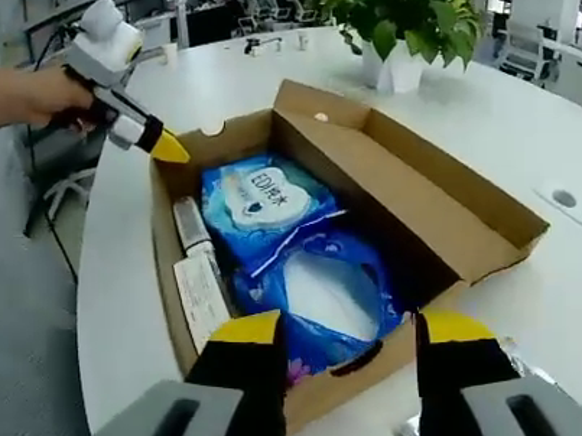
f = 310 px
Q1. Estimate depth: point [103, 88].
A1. 24.4 cm

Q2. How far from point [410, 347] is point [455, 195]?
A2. 20.5 cm

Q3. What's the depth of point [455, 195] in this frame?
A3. 30.0 cm

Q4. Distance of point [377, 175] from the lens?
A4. 27.0 cm

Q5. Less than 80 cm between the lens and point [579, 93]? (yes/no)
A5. no

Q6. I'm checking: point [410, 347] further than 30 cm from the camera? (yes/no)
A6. no

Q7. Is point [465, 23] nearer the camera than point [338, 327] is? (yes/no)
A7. no

